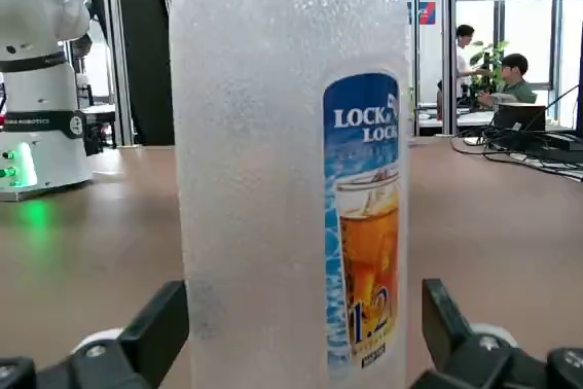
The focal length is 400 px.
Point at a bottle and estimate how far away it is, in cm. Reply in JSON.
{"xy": [289, 153], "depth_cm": 11.8}
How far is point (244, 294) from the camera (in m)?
0.13
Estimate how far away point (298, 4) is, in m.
0.11
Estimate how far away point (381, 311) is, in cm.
14.0
